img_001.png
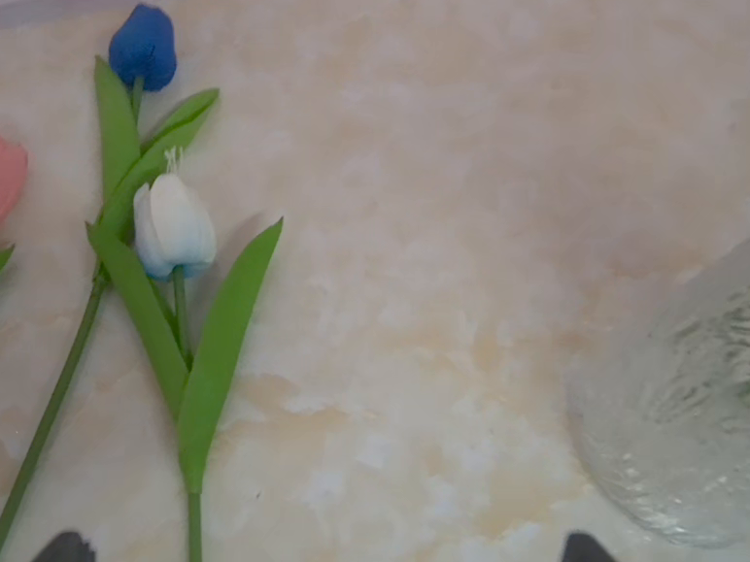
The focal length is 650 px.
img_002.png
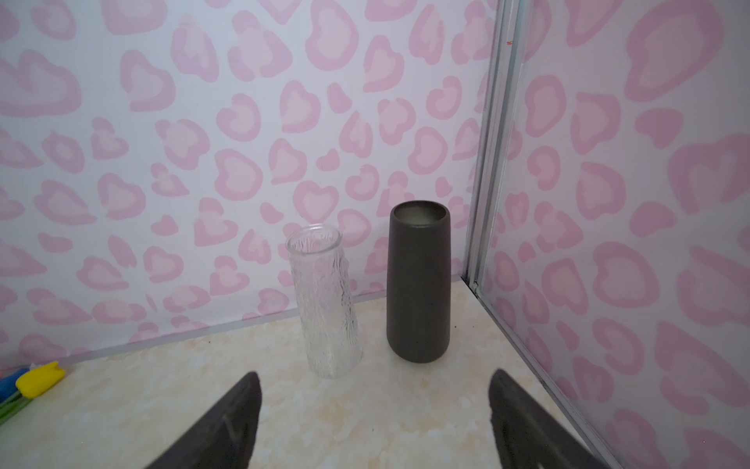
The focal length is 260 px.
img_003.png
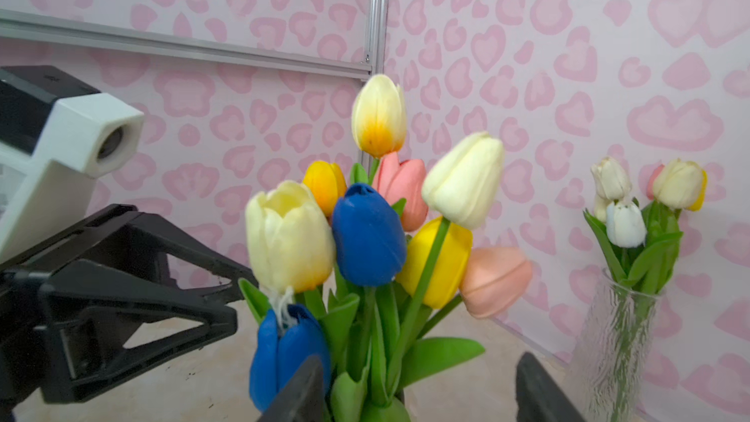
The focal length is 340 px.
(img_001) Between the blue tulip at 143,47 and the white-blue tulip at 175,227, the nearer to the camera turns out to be the white-blue tulip.
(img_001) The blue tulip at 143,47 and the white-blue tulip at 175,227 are 10.0 cm apart.
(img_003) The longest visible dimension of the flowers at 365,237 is 4.3 cm.
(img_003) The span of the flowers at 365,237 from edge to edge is 2.9 cm.
